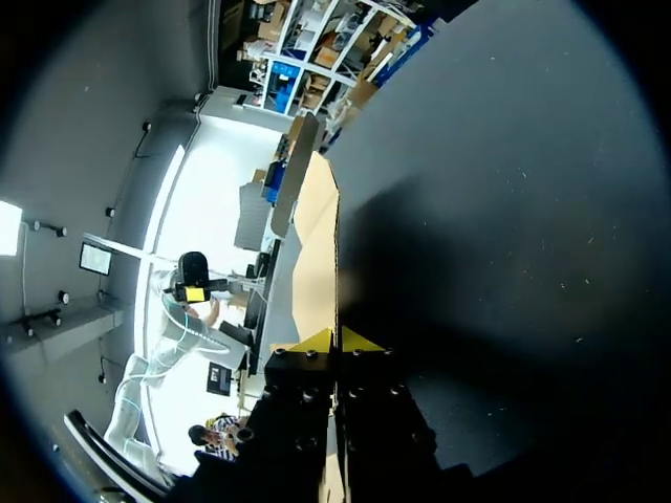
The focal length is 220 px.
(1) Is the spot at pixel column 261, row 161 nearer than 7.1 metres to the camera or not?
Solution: Yes
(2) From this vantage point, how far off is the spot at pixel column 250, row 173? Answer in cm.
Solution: 315.2
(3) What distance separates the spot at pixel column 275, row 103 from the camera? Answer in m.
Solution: 2.817
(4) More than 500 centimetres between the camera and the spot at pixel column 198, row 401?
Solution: No
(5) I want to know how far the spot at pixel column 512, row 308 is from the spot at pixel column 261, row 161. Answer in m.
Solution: 3.698
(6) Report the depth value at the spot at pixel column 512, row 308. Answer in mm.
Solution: 77
